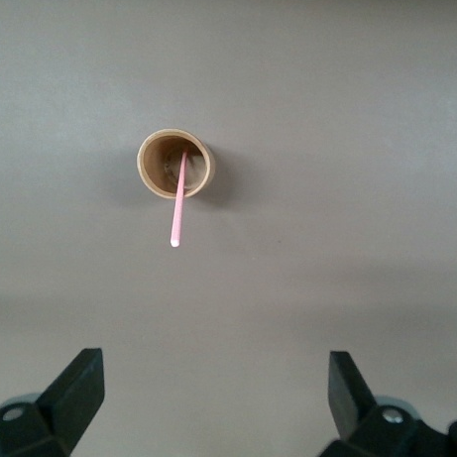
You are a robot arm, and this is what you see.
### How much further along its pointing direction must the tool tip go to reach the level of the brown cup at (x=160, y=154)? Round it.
13 inches

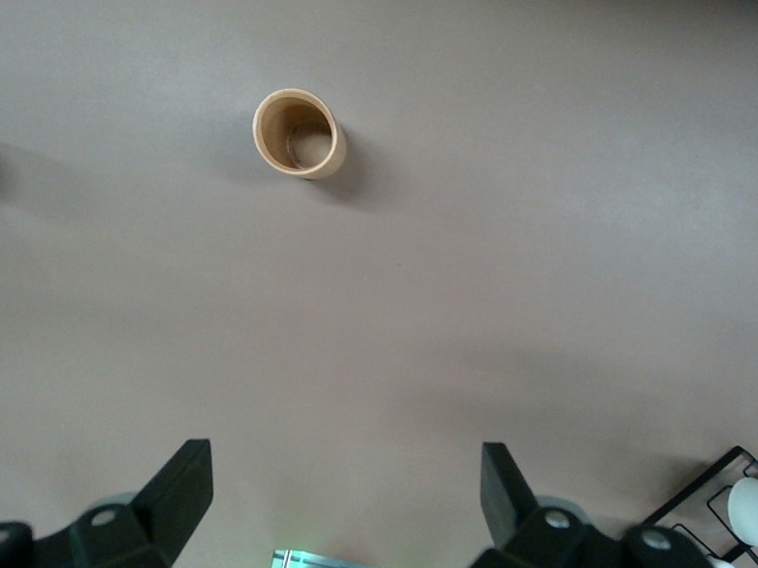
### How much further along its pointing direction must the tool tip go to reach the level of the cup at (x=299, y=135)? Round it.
16 inches

